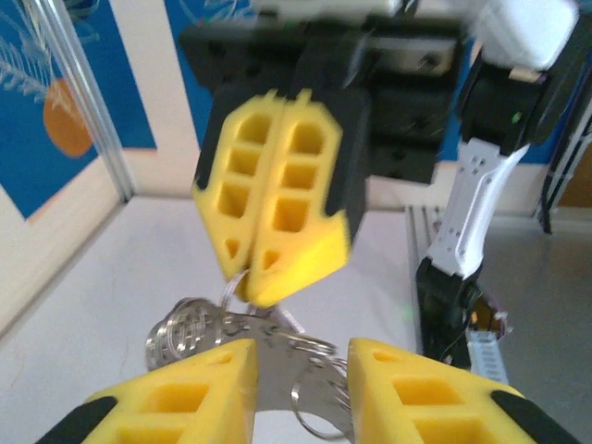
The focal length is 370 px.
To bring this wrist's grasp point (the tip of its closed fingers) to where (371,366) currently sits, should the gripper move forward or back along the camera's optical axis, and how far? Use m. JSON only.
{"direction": "back", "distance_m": 0.019}

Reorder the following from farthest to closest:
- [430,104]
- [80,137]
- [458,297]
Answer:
1. [80,137]
2. [458,297]
3. [430,104]

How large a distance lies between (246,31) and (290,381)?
12.4cm

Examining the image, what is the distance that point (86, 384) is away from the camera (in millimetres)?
571

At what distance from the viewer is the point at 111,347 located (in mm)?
621

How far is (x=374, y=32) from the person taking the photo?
0.122 meters

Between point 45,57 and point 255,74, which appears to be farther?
point 45,57

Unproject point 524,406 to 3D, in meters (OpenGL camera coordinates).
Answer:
(0.038, -0.031, -0.060)

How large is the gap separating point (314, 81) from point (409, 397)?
0.091 metres

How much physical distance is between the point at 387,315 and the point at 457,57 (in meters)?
0.575

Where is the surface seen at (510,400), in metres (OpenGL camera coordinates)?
(0.037, -0.031, -0.062)

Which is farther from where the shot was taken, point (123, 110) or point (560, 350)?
point (123, 110)

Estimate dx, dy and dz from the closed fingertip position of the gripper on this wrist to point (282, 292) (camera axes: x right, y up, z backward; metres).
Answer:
(-0.006, 0.013, -0.019)

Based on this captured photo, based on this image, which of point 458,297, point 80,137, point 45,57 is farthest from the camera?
point 80,137

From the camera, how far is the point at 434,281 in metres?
0.541

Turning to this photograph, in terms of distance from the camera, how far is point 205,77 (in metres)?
0.144

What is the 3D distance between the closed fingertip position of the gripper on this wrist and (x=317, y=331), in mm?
551

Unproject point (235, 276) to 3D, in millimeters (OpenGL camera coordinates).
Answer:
(-18, -16, -109)

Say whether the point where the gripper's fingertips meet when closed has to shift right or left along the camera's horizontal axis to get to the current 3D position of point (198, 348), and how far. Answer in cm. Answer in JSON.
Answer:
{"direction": "left", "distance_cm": 3.3}

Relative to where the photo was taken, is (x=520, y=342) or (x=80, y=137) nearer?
(x=520, y=342)

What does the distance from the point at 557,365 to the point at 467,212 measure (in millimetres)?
306

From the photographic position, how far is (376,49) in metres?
0.122

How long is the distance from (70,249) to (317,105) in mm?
884

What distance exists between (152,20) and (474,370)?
2.791ft

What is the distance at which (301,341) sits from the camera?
11.6 cm

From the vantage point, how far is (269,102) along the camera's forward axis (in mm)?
118

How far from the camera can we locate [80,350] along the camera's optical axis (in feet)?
2.034
